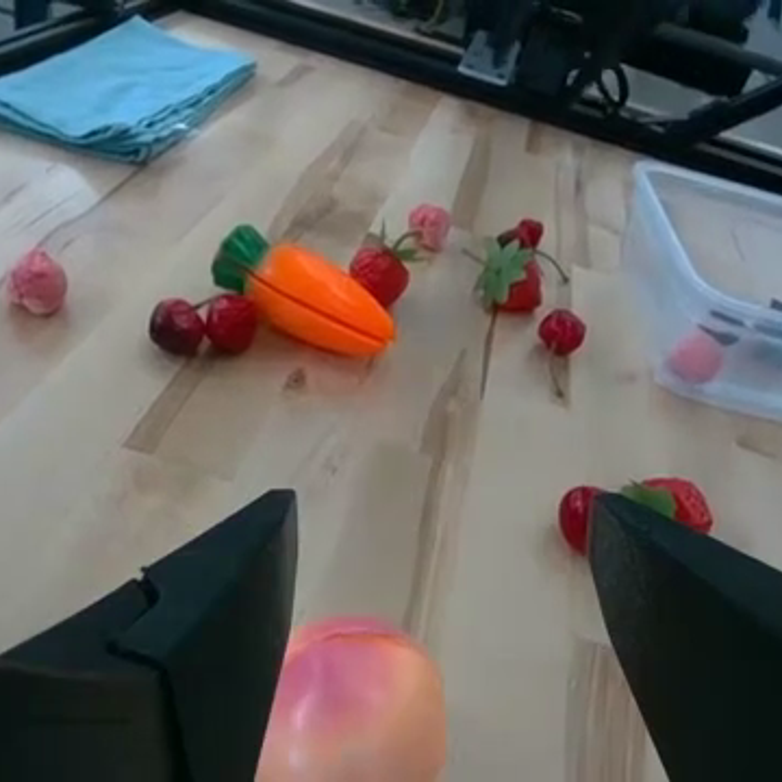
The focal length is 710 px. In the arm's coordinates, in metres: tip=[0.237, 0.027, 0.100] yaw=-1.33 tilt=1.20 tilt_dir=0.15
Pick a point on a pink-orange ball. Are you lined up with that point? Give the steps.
Pink-orange ball: at (344, 700)
Spot straight below the gripper: (334, 770)
Error right in the picture ≈ 0.001 m
Error up in the picture ≈ 0.015 m
Picture right, in the arm's axes = (cos(yaw), sin(yaw)) = (cos(-1.33), sin(-1.33)) = (0.238, -0.971)
Picture up, in the arm's axes = (-sin(yaw), cos(yaw)) = (0.971, 0.238)
Move = error right * picture right + error up * picture up = 0.001 * (0.238, -0.971) + 0.015 * (0.971, 0.238) = (0.015, 0.003) m
New position = tip + move = (0.237, 0.027) + (0.015, 0.003) = (0.252, 0.030) m
Length of the move = sqrt(0.015^2 + 0.003^2) = 0.015 m
Lined up (within 0.02 m)? 0.015 < 0.02, so yes
